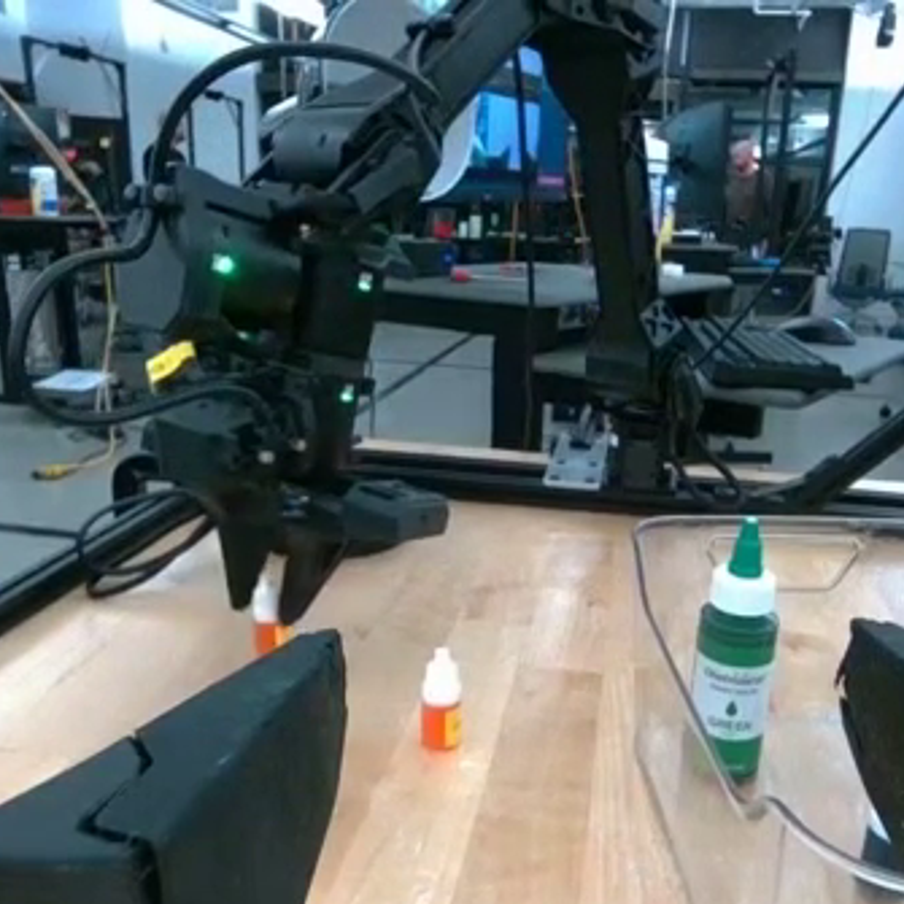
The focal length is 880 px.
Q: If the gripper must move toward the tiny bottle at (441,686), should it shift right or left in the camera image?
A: Left.
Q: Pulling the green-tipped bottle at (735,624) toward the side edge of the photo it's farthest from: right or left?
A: Left.
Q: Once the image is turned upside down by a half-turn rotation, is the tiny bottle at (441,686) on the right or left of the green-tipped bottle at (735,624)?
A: Right.
